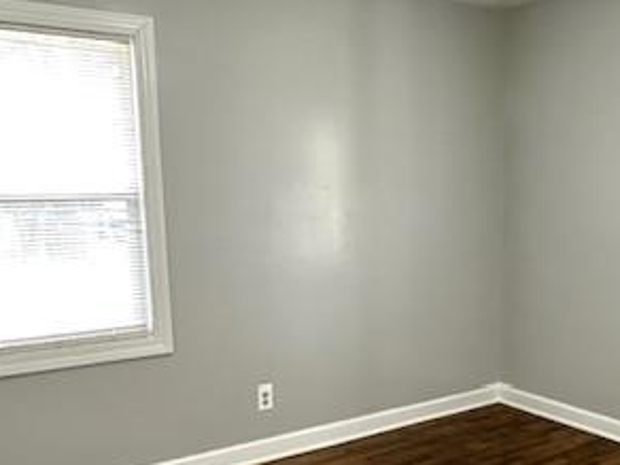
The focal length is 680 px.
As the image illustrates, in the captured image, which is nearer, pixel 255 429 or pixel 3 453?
pixel 3 453

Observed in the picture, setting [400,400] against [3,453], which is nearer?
[3,453]

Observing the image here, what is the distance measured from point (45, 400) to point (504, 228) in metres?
2.91

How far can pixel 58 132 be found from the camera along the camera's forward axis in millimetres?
3214

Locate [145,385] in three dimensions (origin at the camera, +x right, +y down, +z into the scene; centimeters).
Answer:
(-78, 75, 338)

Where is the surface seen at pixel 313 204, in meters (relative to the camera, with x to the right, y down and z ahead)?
(0.03, -0.14, 3.82)

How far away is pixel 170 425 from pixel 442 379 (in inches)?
69.5

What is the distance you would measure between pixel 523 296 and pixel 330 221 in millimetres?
1449

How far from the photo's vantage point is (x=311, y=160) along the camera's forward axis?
3.81m

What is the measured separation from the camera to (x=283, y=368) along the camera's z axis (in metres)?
3.74

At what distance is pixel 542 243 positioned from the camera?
13.8 ft

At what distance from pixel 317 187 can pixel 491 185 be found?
1.30m

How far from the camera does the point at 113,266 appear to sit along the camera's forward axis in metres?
3.34

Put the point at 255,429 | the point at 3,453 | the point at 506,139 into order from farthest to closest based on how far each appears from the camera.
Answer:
the point at 506,139, the point at 255,429, the point at 3,453

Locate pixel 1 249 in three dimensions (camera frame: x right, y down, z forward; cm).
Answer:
(-129, 9, 312)

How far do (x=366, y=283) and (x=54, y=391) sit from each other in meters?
1.74

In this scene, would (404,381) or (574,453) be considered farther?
(404,381)

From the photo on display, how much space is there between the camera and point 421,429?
4031 mm

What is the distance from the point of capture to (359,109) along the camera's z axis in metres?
3.94

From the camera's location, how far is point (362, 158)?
156 inches

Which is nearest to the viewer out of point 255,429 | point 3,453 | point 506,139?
point 3,453

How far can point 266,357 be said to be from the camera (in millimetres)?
3688

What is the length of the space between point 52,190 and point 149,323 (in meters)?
0.74
